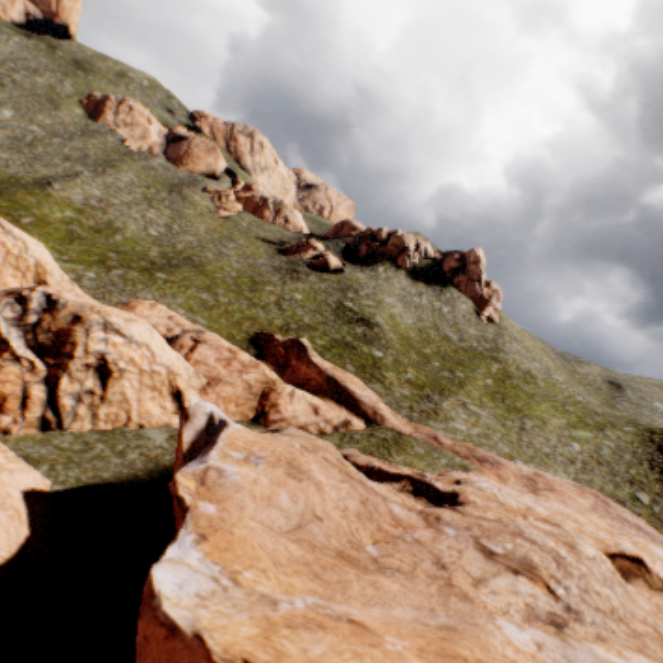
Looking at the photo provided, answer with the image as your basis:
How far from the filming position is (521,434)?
4976cm

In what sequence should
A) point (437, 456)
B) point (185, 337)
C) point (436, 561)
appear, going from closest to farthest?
point (436, 561) → point (437, 456) → point (185, 337)

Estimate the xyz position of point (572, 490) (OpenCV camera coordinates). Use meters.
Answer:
(17.15, 11.31, 39.98)

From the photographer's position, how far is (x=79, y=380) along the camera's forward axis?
35099mm

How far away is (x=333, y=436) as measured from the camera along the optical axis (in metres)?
41.0

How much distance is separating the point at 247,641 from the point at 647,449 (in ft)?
167

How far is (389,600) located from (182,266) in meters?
55.9

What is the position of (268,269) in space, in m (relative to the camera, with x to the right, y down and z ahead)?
(-7.35, -7.31, 75.82)

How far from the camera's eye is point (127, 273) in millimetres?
60948

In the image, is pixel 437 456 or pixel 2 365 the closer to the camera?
pixel 2 365

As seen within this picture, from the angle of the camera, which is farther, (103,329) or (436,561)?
(103,329)

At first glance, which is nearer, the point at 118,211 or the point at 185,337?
the point at 185,337

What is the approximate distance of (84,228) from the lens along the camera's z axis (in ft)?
226

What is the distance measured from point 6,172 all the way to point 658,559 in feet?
254

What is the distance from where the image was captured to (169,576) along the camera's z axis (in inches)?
571

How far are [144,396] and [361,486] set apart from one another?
707 inches

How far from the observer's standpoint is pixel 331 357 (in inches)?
2188

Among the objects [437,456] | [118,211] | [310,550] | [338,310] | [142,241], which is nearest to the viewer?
[310,550]

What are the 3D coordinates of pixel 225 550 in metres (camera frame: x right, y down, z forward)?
(-2.90, 6.21, 16.93)

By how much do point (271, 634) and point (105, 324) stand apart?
1106 inches

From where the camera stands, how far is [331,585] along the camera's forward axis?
56.7ft

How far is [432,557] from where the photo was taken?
21084 mm

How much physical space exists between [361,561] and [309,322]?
43.3m
